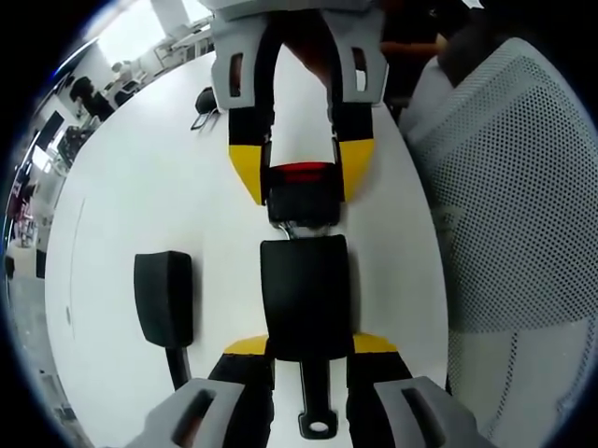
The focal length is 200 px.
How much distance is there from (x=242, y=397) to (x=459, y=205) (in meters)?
0.192

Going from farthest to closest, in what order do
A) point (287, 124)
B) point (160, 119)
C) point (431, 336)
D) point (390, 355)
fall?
1. point (160, 119)
2. point (287, 124)
3. point (431, 336)
4. point (390, 355)

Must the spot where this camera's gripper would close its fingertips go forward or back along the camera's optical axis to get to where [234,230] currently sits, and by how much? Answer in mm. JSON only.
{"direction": "forward", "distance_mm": 30}

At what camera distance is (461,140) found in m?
0.116

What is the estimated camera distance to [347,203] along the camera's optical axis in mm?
145

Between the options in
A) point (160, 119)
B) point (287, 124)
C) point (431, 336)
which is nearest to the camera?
point (431, 336)

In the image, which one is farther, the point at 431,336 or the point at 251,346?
the point at 431,336

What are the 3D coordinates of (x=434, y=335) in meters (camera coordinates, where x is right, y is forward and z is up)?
(0.096, 0.114, -0.074)

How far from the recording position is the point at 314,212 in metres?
0.127

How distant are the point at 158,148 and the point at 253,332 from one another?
249 millimetres

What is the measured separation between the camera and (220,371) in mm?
61

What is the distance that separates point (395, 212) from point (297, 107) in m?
0.148

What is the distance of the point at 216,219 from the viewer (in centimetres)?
14.8

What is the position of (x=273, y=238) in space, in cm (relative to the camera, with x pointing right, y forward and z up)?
(-2.5, 14.1, -0.1)

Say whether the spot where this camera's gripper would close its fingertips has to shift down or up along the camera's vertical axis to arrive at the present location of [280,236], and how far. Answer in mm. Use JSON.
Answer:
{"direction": "up", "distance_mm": 59}

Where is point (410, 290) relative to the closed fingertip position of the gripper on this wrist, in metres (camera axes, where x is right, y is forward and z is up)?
(0.070, 0.009, 0.020)

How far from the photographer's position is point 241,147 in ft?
0.347

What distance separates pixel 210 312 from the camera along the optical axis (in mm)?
129

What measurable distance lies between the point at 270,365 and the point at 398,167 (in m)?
0.172

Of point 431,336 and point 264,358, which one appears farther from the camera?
point 431,336

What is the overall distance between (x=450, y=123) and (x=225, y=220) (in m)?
0.215

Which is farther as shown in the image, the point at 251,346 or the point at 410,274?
the point at 410,274

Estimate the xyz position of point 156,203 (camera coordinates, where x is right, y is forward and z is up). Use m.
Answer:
(-0.158, 0.160, 0.036)

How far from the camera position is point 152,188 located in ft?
0.545

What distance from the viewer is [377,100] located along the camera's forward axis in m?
0.088

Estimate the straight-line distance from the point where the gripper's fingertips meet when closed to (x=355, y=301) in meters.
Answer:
0.034

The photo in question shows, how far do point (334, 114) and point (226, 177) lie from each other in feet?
0.357
